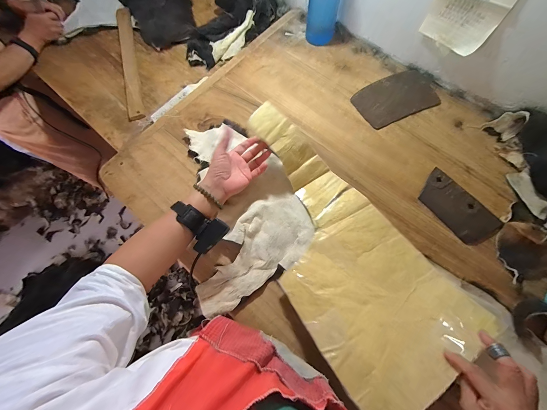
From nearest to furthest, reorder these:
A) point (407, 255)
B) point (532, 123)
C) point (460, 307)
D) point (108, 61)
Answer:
point (460, 307) → point (407, 255) → point (532, 123) → point (108, 61)

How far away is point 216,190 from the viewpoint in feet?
1.51

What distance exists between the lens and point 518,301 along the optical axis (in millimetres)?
452

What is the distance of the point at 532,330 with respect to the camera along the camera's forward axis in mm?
454

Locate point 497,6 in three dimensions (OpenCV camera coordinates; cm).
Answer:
(43.0, -38.0, 45.8)

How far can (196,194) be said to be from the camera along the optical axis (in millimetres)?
450

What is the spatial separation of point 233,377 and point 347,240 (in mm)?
331

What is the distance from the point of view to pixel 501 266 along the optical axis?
48.3 centimetres

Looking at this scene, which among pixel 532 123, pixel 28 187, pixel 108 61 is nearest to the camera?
pixel 532 123

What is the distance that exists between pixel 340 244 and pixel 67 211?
1953 mm

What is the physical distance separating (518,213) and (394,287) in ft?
1.13

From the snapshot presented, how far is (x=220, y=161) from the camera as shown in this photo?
457mm

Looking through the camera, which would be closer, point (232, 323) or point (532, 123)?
point (232, 323)

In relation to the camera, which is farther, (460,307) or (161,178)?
(161,178)

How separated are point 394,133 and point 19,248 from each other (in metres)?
2.29

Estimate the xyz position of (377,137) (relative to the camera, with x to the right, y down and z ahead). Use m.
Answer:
(0.263, -0.171, 0.603)

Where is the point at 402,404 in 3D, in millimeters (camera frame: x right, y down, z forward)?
(185, 286, 342)

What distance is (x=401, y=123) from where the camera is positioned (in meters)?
0.61

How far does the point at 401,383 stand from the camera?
0.36 m

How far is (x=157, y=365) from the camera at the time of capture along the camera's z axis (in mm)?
257

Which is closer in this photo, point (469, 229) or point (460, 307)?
point (460, 307)

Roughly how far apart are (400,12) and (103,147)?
3.932 ft

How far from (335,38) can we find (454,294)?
0.73 metres
